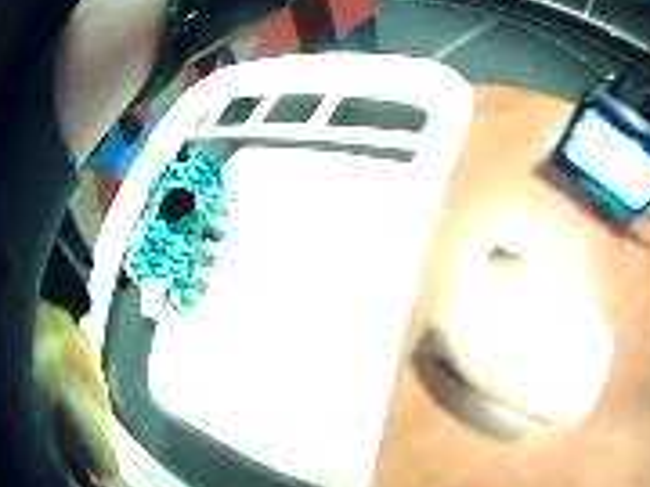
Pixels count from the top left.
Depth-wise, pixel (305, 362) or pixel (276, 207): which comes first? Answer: Pixel (305, 362).
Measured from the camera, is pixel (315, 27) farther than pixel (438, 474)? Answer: Yes.
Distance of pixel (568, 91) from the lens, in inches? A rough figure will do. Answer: 42 in.
